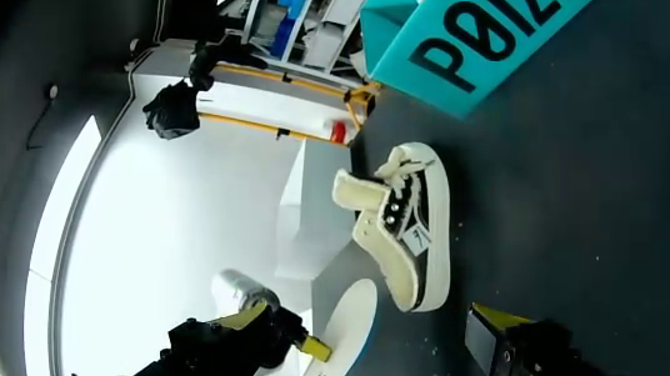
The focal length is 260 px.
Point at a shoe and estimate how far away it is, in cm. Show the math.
Pixel: (409, 226)
Edge pixels: (381, 165), (440, 306)
Apparent span = √((440 − 381)² + (306 − 165)²) = 153 px
Physical span ≈ 21.0 cm
Distance = focal length × physical span ÷ apparent span = 260 × 21.0 ÷ 153 = 35.7 cm
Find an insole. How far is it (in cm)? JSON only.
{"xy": [338, 354], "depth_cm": 31.7}
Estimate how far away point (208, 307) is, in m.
1.36
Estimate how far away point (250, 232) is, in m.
1.69
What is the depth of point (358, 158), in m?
0.70
